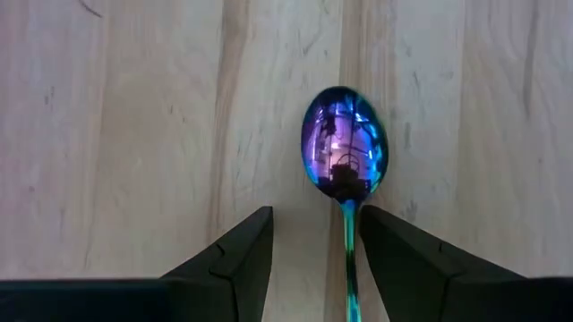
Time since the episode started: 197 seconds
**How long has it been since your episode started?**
197 seconds

**So how far is the iridescent purple-blue spoon at (345, 148) from the spot at (557, 50)? [inches] Leave out the unit.**
3.6

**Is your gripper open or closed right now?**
My gripper is open, with a gap between its two fingers.

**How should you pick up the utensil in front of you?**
Grip it gently by its thin handle.

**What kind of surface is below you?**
It is a light wooden surface with visible grain.

**Checking: how far is the iridescent purple-blue spoon at (345, 148) from my camera right now? [inches] Leave out the unit.**
3.6

